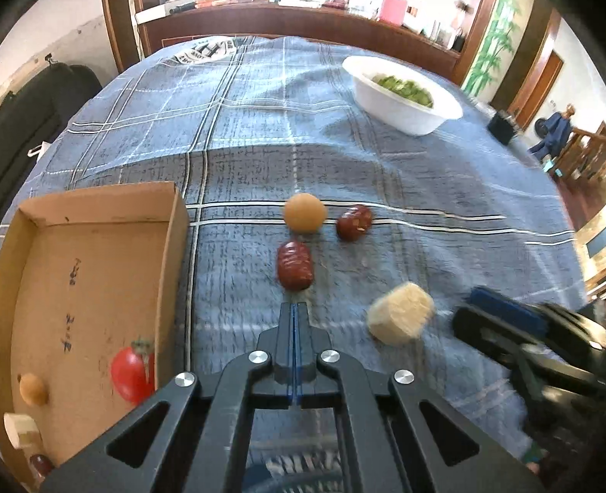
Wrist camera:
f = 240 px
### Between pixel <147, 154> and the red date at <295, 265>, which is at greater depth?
pixel <147, 154>

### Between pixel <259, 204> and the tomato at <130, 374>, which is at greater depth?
pixel <259, 204>

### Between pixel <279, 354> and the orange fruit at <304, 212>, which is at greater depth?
the orange fruit at <304, 212>

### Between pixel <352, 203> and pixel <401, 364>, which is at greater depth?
pixel <352, 203>

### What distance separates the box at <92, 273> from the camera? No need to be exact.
Approximately 120 millimeters.

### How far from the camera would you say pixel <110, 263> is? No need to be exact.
126 millimeters or so.

